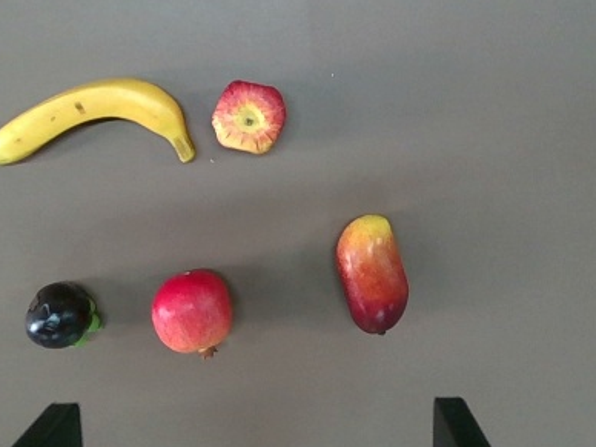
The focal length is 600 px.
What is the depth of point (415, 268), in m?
0.627
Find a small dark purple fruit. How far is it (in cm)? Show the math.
Position in the image: (60, 318)
Edges: (55, 282), (67, 346)
Size in the image = sqrt((67 - 55)^2 + (346 - 282)^2) = 65 px
Actual size ≈ 6.3 cm
Depth = focal length * actual size / size in the image = 600 * 6.3 / 65 = 58.2 cm
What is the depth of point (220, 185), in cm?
59.6
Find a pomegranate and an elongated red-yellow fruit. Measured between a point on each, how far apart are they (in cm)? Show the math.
Pomegranate: pixel (191, 304), depth ≈ 56.1 cm
Elongated red-yellow fruit: pixel (367, 258), depth ≈ 57.3 cm
Gap across the image ≈ 17.3 cm
Depth gap = 57.3 - 56.1 = 1.2 cm
Distance = sqrt(gap across the image^2 + depth gap^2) = sqrt(17.3^2 + 1.2^2) = 17.3 cm
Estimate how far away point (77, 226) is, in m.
0.597
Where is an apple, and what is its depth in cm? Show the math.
Position in the image: (249, 115)
Edges: (215, 109), (283, 125)
Size in the image = sqrt((283 - 215)^2 + (125 - 109)^2) = 70 px
Actual size ≈ 6.1 cm
Depth = focal length * actual size / size in the image = 600 * 6.1 / 70 = 52.3 cm
